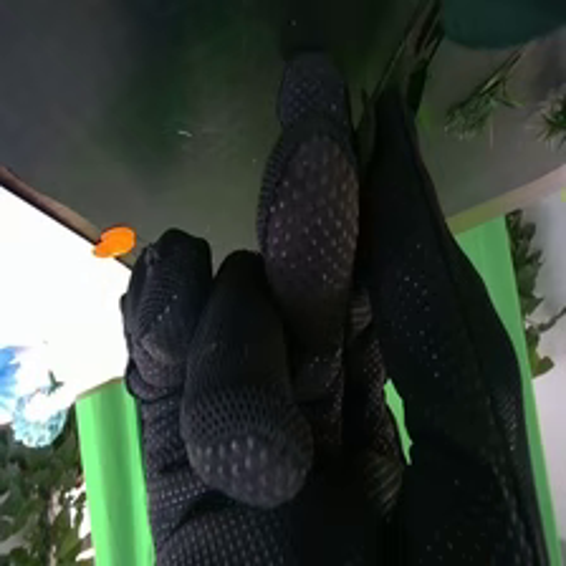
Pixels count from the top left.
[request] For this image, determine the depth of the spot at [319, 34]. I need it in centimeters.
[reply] approximately 7.9 centimeters
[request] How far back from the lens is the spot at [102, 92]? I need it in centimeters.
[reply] approximately 7.4 centimeters
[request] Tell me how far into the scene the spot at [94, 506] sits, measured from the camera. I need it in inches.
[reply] approximately 47.6 inches
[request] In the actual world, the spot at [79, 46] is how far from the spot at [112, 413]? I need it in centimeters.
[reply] approximately 142.9 centimeters
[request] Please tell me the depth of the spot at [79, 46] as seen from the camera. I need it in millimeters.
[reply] approximately 64 millimeters
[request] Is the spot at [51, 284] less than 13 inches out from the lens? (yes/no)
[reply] yes
